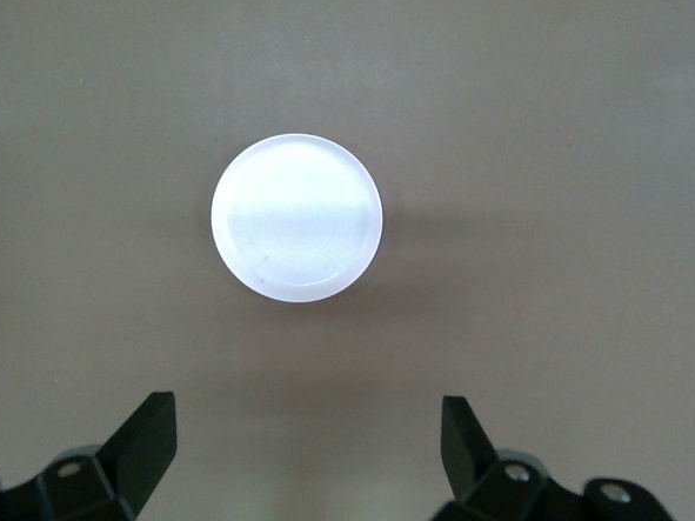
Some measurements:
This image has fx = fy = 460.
Q1. Give the sideways, vertical and forward/back distances from the fingertips to the round white plate at pixel column 296, row 206. I need it in centimetres.
A1. left: 3.7, up: 5.8 and forward: 34.7

